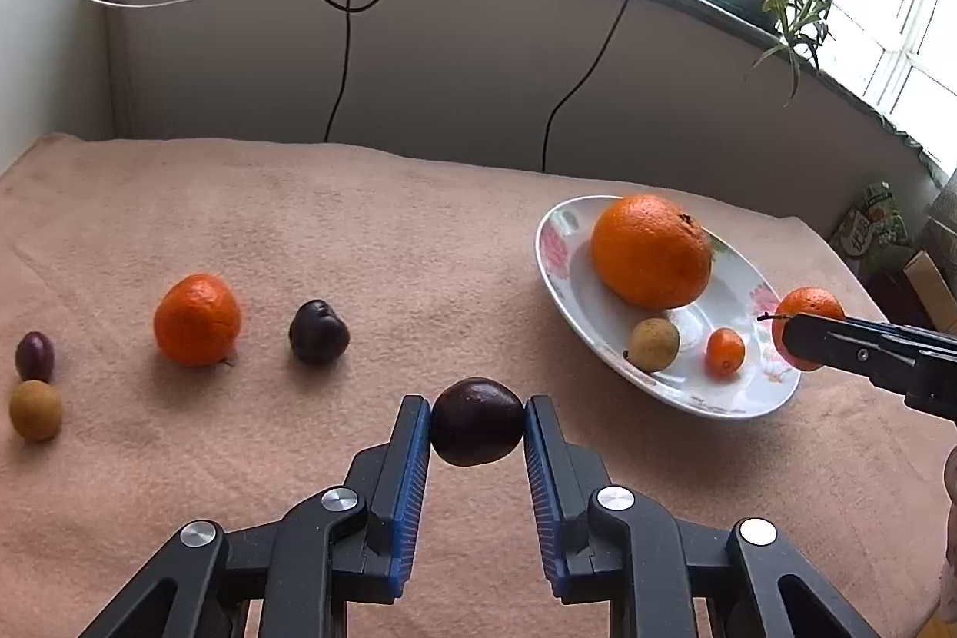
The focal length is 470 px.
Operator: To line the tangerine located at (197, 319) up horizontally with the dark plum in the image, which way should it slide, right or left?
Robot: right
Operator: In a y-up frame laid over the photo, is the y component of the offset vector from the tangerine located at (197, 319) toward the dark plum negative or positive?
Robot: negative
Operator: If the two objects switched spots, which would shift left in the camera's view, the brown longan or the tangerine located at (197, 319)?
Robot: the brown longan
Operator: Does a band rising from the image's bottom edge touch the dark plum before it touches the tangerine located at (197, 319)?
Robot: yes
Operator: Suppose an object were set at the exact midpoint of the dark plum and the brown longan. Would it show up left of the dark plum in the image?
Robot: no
